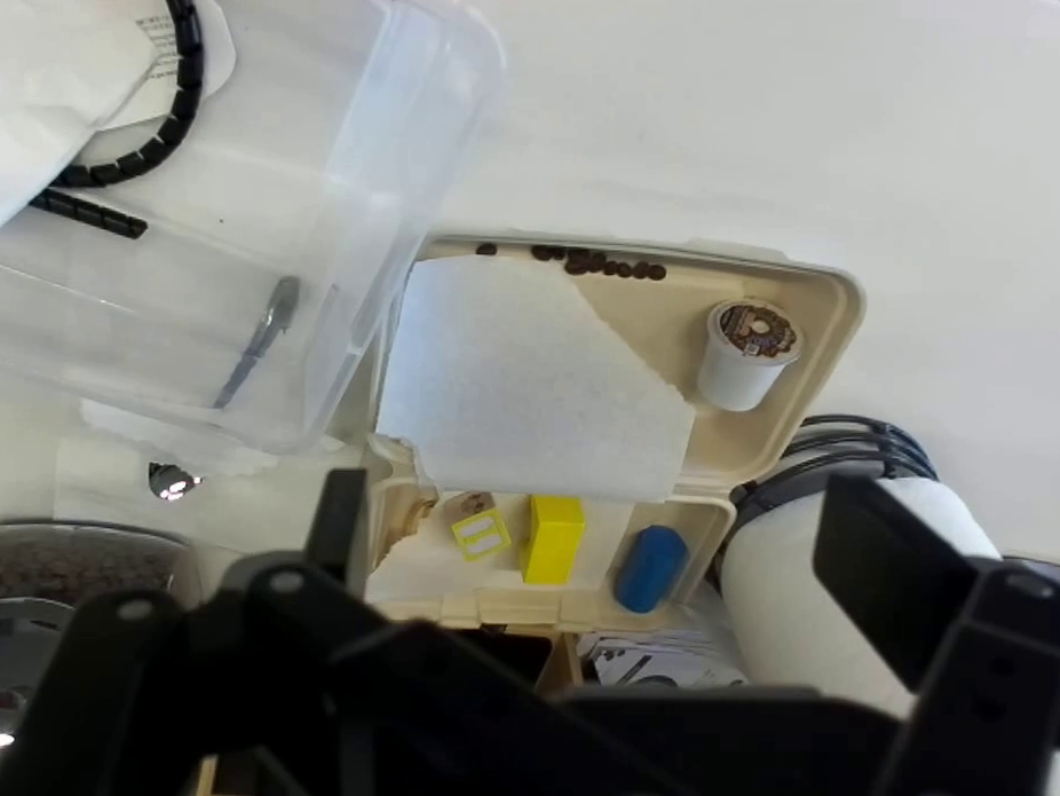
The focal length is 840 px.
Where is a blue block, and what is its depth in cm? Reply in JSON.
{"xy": [651, 568], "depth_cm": 55.7}
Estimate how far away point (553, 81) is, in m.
0.390
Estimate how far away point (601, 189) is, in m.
0.426
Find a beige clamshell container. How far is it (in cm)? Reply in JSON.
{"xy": [656, 315], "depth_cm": 46.4}
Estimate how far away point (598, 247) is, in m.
0.427
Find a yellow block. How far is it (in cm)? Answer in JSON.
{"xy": [553, 542], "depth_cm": 52.4}
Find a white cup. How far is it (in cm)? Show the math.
Pixel: (742, 361)
Edge pixels: (741, 412), (760, 302)
Apparent size = √((760 - 741)² + (412 - 302)²) = 112 px
Actual size ≈ 6.0 cm
Distance = focal length × actual size / apparent size = 840 × 6.0 / 112 = 45.0 cm
